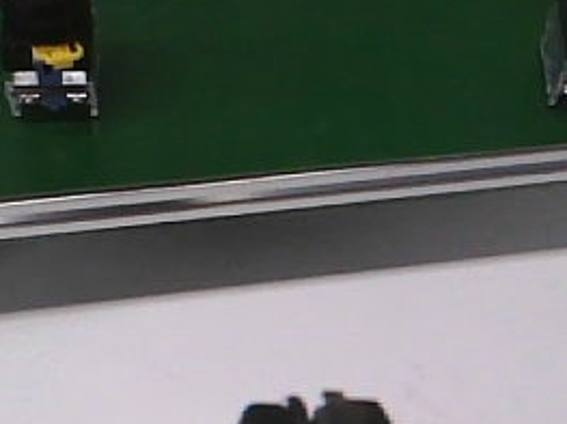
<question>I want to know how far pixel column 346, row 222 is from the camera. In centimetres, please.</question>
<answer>About 43.6 centimetres.</answer>
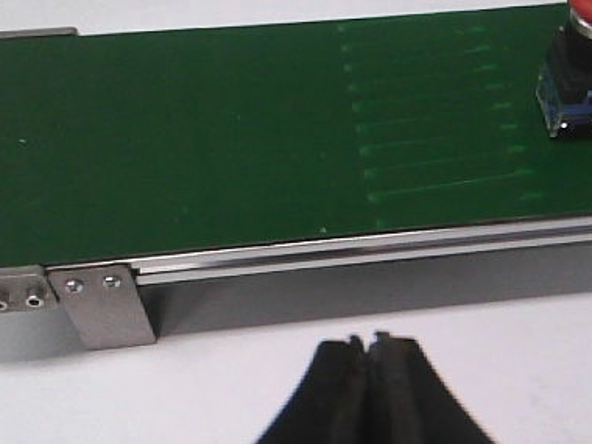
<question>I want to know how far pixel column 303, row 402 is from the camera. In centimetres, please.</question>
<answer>About 9.8 centimetres.</answer>
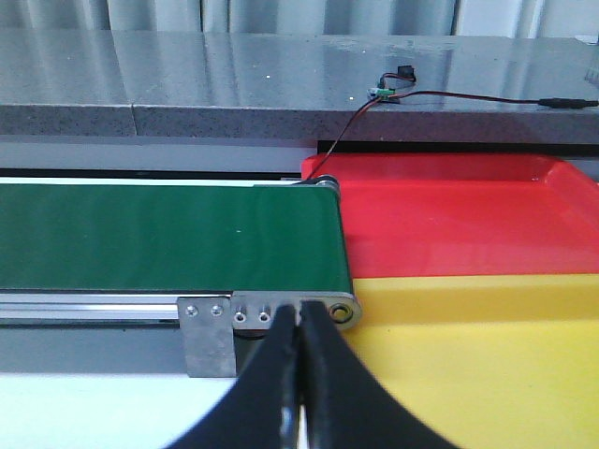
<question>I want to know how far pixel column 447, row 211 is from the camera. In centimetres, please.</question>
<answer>About 52.4 centimetres.</answer>
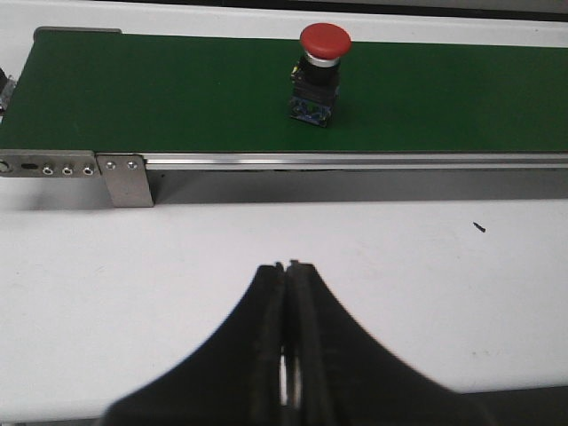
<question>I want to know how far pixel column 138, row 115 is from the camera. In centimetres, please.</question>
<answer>About 35.6 centimetres.</answer>
